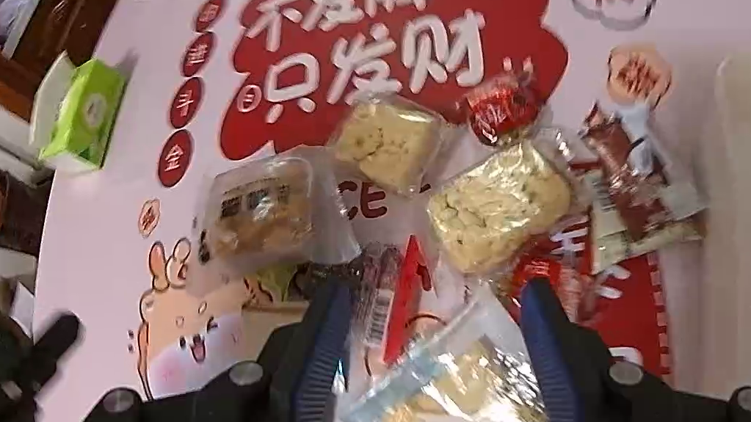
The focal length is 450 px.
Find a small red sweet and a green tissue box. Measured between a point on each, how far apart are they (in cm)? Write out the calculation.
Small red sweet: at (501, 103), depth: about 29.6 cm
Green tissue box: at (84, 113), depth: about 42.8 cm
Difference across the image: about 47.7 cm
Depth difference = 42.8 - 29.6 = 13.2 cm
Total distance = sqrt(difference across the image^2 + depth difference^2) = sqrt(47.7^2 + 13.2^2) = 49.5 cm
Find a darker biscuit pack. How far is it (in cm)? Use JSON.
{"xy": [260, 212], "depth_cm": 28.6}
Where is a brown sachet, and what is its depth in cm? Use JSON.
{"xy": [634, 194], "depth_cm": 25.4}
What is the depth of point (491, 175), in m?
0.28
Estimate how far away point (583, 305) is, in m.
0.25
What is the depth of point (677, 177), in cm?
24.7
